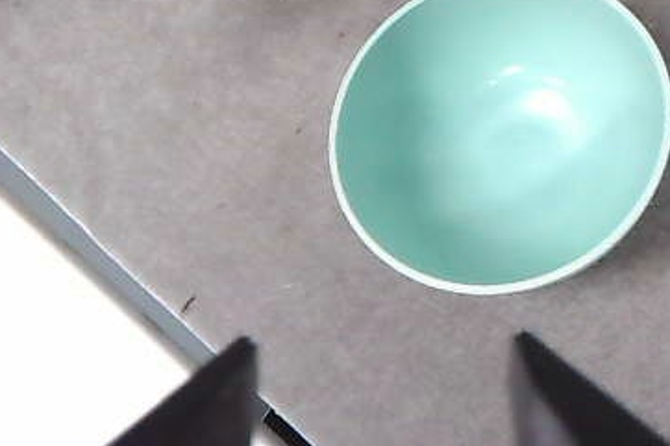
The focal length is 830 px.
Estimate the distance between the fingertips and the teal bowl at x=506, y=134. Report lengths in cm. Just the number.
22.6
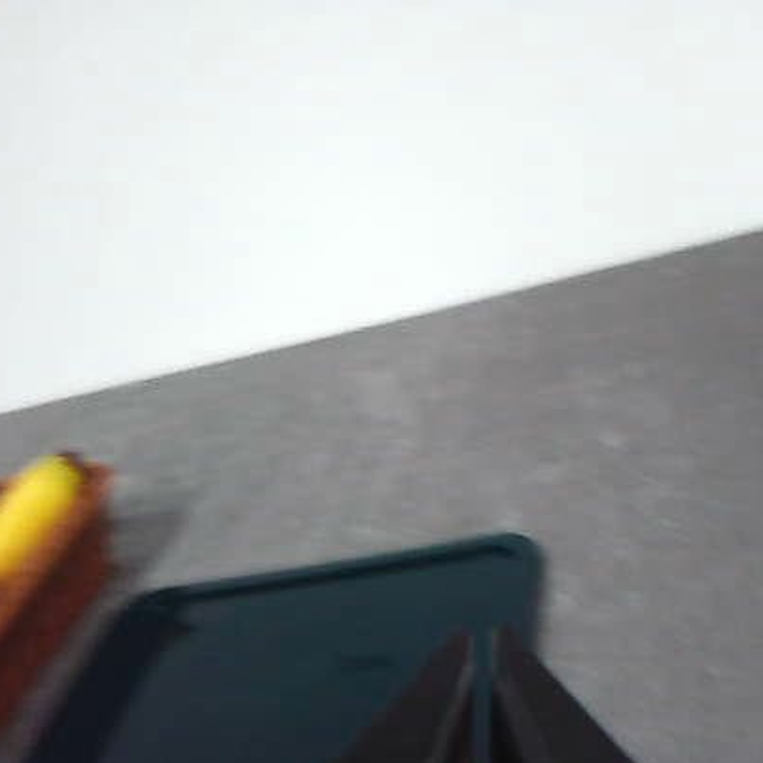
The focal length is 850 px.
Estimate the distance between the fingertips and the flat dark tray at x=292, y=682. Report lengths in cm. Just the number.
33.1
